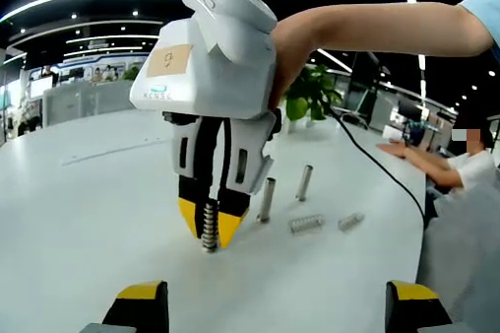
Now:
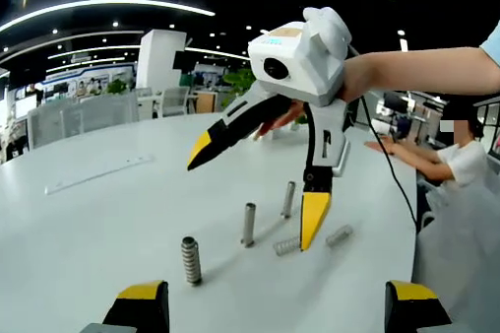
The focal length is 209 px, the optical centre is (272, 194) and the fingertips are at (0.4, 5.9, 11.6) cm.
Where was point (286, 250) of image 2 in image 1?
[300, 227]
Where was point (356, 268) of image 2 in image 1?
[366, 252]
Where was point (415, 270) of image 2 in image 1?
[422, 261]
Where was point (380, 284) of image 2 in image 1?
[382, 282]
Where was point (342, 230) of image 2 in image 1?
[353, 215]
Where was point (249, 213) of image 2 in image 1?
[268, 188]
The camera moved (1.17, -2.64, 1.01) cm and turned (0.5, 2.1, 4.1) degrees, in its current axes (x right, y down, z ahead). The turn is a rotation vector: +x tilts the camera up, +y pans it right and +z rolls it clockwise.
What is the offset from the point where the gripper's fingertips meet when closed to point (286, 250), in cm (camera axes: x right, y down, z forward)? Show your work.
In image 1: (300, 227)
Lens distortion: small
Corrected for the turn = (300, 227) rotated by (-0.5, -2.1, -4.1) degrees = (295, 227)
Shift in y = 227 - 250 = -23 px
Pixels from centre = 227 - 194 = 33 px
Depth = (focal length × move down - pixels from centre × move ahead) / shift = (209 × (-2.64) - 33 × 1.01) / (-23) = (-551.76 - 33.33) / (-23) = -585.09 / (-23) = 25.4 cm
Right of the camera = (x - centre x) × depth / focal length = (286 - 272) × 25.4 / 209 = 1.7 cm
Down from the camera = (y - centre y) × depth / focal length = (250 - 194) × 25.4 / 209 = 6.8 cm
From the fingertips = (right, down, depth) - fingertips = (1.7, 6.8, 25.4) - (0.4, 5.9, 11.6) = (1.3, 0.9, 13.8) cm
Between the fingers? no
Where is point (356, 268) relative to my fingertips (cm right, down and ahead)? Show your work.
In image 1: (366, 252)
Lens distortion: too large to triangulate
Estimated depth ≈ 23.9 cm
Right of the camera ≈ 10.8 cm
Down from the camera ≈ 9.4 cm
From the fingertips = (right, down, depth) - fingertips = (10.8, 9.4, 23.9) - (0.4, 5.9, 11.6) = (10.4, 3.5, 12.3) cm
Between the fingers? no
